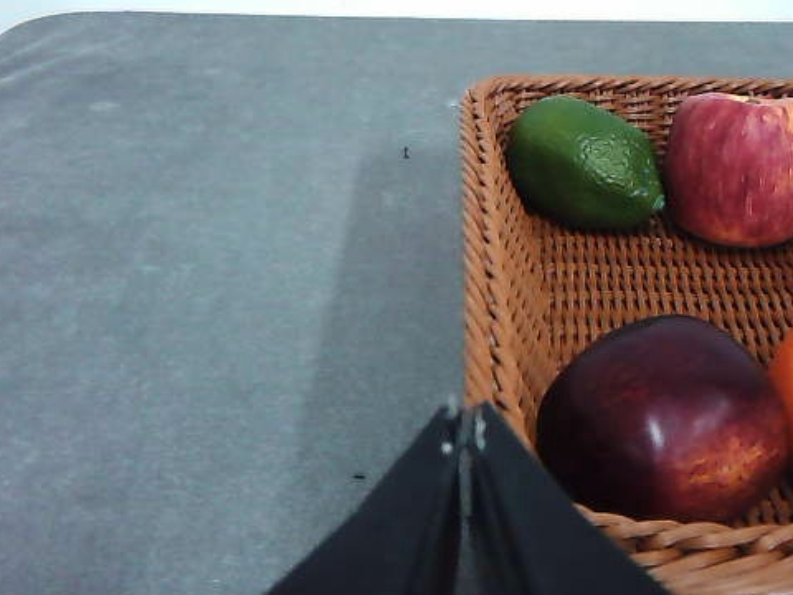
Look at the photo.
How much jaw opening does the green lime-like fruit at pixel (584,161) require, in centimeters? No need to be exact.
6
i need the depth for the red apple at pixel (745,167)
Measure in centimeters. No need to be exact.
33
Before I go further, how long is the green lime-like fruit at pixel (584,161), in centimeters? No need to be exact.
8
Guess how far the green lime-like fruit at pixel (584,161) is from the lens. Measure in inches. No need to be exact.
14
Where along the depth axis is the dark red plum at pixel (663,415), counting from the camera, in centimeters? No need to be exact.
20
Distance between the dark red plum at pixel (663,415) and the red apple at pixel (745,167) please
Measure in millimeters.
166
